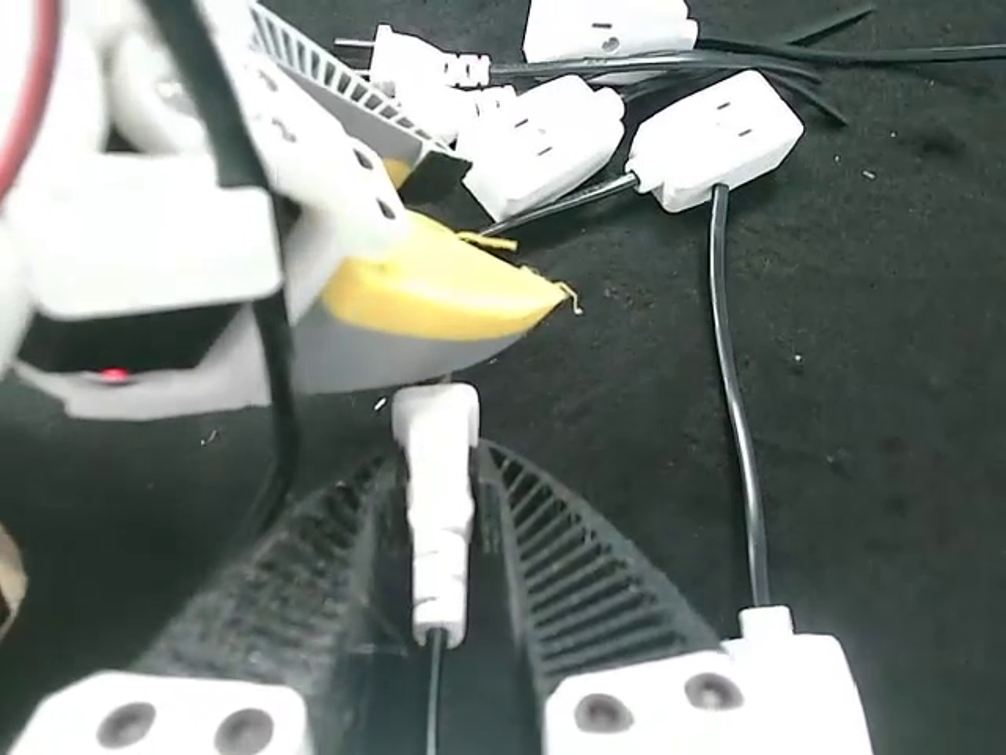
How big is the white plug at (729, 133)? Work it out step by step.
True size ≈ 5.3 cm
Opposite edges: (636, 176), (788, 107)
Apparent size = √((788 − 636)² + (176 − 107)²) = 167 px
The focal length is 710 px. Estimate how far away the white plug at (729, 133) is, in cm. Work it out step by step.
Depth = focal length × true size ÷ apparent size = 710 × 5.3 ÷ 167 = 22.5 cm
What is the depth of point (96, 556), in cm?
18.1
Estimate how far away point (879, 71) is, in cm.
27.0
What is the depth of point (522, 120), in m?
0.217
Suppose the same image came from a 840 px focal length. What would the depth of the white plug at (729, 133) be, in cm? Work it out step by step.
Depth = focal length × true size ÷ apparent size = 840 × 5.3 ÷ 167 = 26.7 cm
